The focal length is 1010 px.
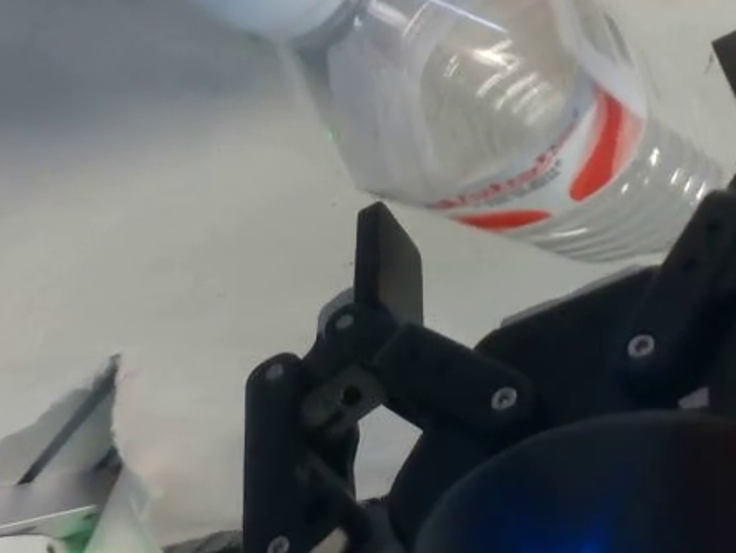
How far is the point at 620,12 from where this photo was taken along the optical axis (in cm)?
30.7

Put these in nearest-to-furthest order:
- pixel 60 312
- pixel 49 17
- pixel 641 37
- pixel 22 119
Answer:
pixel 49 17, pixel 22 119, pixel 641 37, pixel 60 312

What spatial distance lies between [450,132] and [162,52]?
0.283ft

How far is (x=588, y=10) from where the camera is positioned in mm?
225

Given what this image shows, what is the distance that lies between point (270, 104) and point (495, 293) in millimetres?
254

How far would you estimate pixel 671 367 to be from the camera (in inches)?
5.65

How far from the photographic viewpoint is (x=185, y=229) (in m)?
0.34

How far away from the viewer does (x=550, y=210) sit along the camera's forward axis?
250 mm

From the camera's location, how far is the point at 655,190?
0.901ft

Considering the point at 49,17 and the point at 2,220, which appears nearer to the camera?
the point at 49,17

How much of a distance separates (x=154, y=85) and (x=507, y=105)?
0.10 m

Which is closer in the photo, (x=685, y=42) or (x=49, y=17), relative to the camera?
(x=49, y=17)

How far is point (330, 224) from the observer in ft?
1.23

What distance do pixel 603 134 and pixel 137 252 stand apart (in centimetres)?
17.5

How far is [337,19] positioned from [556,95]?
2.13 inches

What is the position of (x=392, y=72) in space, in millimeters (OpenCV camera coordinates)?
(5, -38, 188)

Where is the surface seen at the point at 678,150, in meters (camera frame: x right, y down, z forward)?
(0.085, -0.035, 0.275)

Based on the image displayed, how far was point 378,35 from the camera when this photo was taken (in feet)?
0.60

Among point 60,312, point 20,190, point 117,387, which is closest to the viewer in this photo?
point 20,190

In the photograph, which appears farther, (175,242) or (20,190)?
(175,242)

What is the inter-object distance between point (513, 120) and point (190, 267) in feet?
0.62

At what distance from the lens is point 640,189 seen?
0.27m

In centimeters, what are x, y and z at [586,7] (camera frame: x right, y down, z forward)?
(4.9, -6.0, 22.5)
